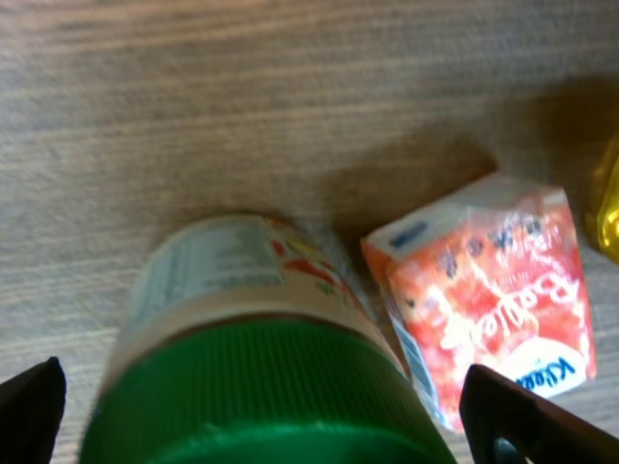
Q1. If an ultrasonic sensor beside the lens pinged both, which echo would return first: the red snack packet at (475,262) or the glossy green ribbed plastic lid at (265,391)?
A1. the glossy green ribbed plastic lid

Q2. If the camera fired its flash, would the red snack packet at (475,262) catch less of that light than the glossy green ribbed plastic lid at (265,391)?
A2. yes

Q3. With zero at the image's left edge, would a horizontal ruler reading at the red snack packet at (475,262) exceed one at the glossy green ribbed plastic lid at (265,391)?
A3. yes

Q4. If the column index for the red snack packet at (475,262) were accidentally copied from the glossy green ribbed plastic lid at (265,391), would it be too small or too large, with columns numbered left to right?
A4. too small

